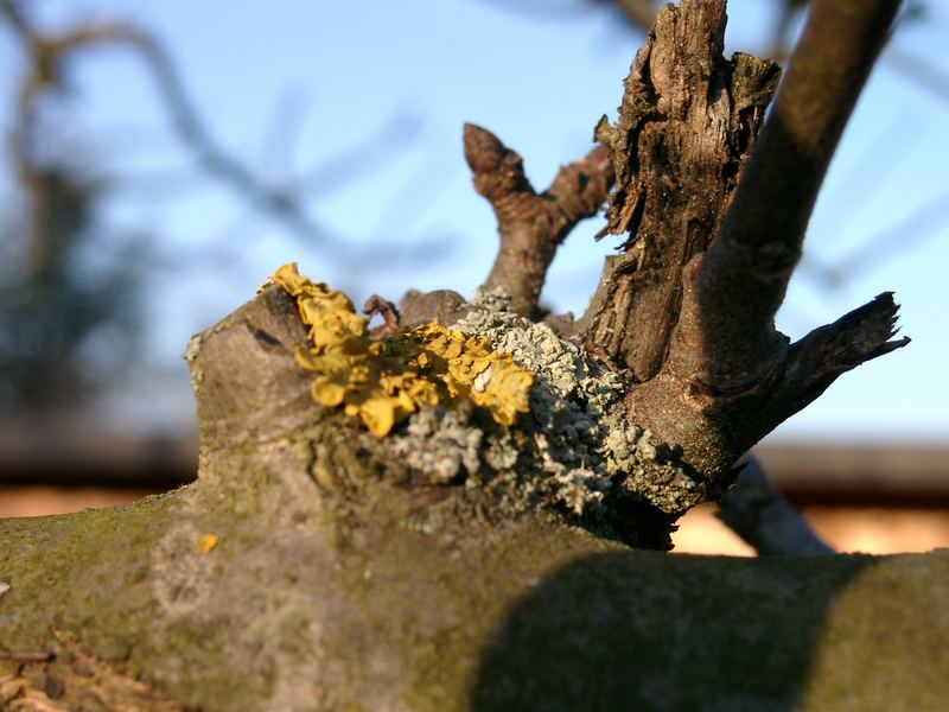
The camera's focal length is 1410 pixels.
(1) Which object, the point at column 252, row 587 or the crusty grey lichen patch seen at column 552, row 432, has more distance to the camera?
Solution: the crusty grey lichen patch seen at column 552, row 432
(2) Can you tell me whether the point at column 708, row 445 or the point at column 104, row 567 is closer to the camera?
Solution: the point at column 104, row 567
(3) What's the camera depth reading for the yellow lichen seen at column 397, row 363? Report lengths in meters.
Solution: 0.131 m
